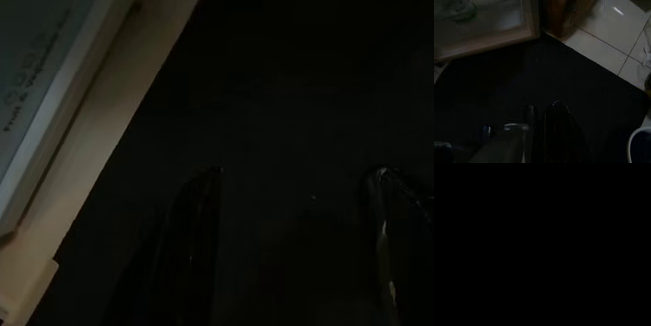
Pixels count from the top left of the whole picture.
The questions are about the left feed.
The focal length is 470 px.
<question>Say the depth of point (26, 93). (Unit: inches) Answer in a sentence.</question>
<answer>The image puts point (26, 93) at a depth of 21.6 inches.</answer>
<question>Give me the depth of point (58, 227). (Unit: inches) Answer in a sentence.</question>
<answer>Looking through the camera, point (58, 227) is about 26.8 inches away.</answer>
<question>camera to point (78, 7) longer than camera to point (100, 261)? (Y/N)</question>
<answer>N</answer>
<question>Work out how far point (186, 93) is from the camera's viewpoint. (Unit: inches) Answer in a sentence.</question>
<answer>The estimated depth of point (186, 93) from the camera is 25.2 inches.</answer>
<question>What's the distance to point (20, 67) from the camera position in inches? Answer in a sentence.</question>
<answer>Looking through the camera, point (20, 67) is about 20.2 inches away.</answer>
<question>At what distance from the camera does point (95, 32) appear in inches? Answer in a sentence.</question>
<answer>From where the picture was taken, point (95, 32) is about 22.5 inches away.</answer>
